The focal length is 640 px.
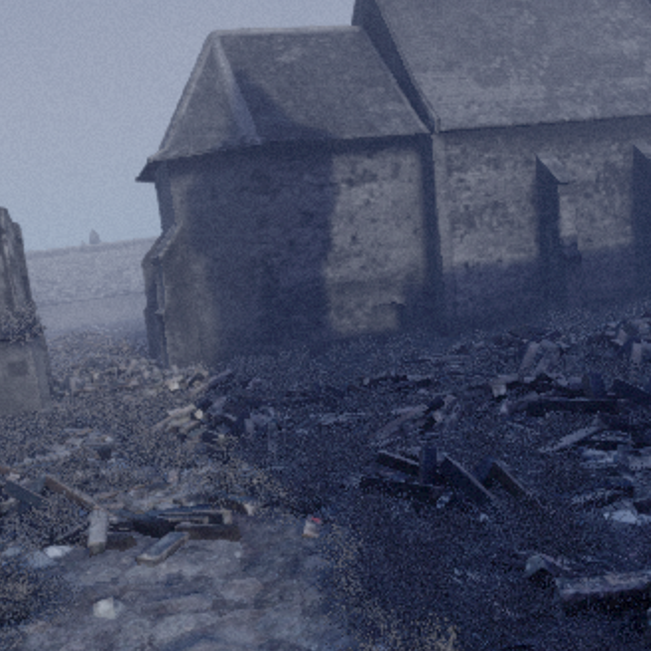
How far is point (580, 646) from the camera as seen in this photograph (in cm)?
431

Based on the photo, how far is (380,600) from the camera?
505cm

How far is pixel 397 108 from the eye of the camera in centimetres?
2307

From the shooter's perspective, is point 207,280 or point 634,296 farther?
point 634,296

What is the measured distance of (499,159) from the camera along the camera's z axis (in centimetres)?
2368

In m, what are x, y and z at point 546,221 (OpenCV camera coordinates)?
(7.59, -3.56, 24.19)

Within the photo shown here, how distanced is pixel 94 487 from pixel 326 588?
4.59 metres

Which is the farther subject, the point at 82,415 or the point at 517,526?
the point at 82,415

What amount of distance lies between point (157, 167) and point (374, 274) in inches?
346

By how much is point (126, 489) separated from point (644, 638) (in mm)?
6555

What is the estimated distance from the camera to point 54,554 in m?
7.08

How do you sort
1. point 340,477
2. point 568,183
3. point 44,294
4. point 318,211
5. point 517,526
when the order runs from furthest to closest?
point 44,294 → point 568,183 → point 318,211 → point 340,477 → point 517,526

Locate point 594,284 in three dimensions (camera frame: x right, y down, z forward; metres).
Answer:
(9.80, -1.38, 25.65)

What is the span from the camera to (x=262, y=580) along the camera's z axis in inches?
244

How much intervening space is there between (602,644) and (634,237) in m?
24.4

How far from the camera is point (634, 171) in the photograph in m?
26.1

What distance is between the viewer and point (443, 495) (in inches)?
314

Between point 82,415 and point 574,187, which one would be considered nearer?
point 82,415

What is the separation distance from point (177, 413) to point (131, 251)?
64.9 metres

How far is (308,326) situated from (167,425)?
33.1 feet

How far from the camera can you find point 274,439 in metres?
10.1

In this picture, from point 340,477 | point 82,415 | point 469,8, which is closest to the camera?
point 340,477

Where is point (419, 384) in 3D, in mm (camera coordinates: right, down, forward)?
(1889, 1283, 13727)
